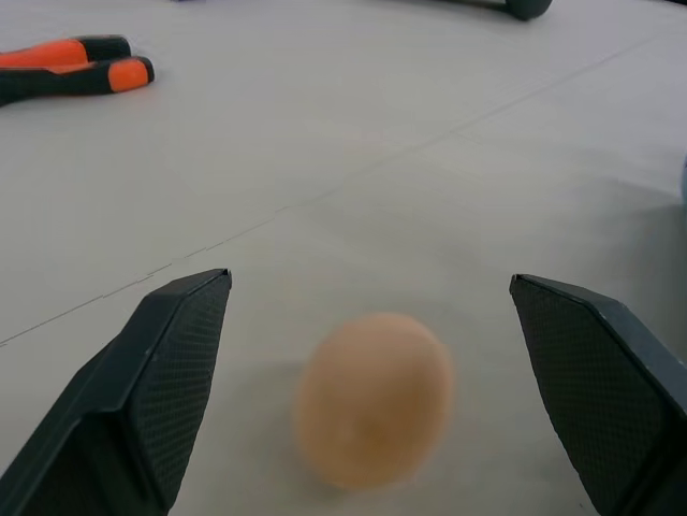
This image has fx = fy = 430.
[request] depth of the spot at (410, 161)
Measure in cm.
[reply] 25.3 centimeters.
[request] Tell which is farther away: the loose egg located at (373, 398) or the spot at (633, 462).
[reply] I'd go with the loose egg located at (373, 398).
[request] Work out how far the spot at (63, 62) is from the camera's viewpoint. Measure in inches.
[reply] Roughly 10.9 inches from the viewpoint.
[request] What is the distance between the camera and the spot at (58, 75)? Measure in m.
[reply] Approximately 0.261 meters.
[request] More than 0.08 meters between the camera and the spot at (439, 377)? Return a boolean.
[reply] true
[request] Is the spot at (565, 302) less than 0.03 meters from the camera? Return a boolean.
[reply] false
